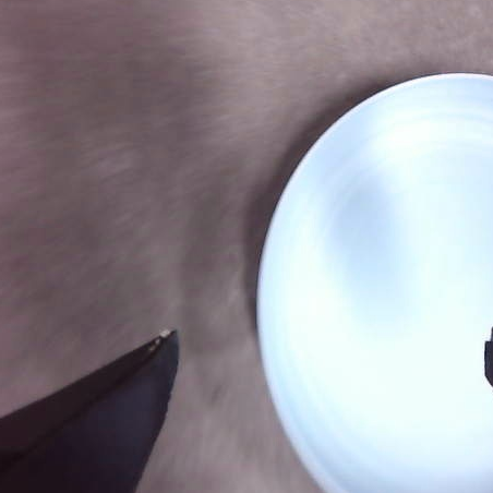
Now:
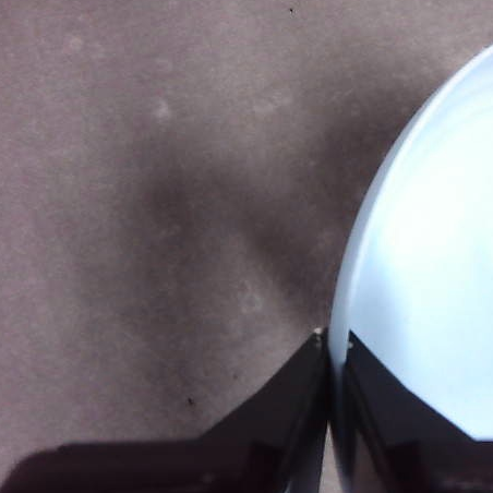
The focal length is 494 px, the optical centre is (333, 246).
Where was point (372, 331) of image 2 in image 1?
moved
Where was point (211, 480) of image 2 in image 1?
on the gripper
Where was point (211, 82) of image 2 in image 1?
out of view
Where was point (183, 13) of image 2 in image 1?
out of view
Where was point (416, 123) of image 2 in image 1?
moved
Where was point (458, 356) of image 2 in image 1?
out of view
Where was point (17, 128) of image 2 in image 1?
out of view
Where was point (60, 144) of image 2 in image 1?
out of view
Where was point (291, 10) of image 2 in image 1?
out of view
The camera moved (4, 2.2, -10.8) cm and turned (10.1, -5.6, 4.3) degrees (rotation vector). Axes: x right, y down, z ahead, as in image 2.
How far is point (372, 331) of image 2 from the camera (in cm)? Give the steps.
Match in image 1: it moved, so can't triangulate
Depth ≈ 15.1 cm
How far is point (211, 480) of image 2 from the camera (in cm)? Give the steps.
Match in image 1: it moves with the camera, so can't triangulate
Depth ≈ 5.2 cm
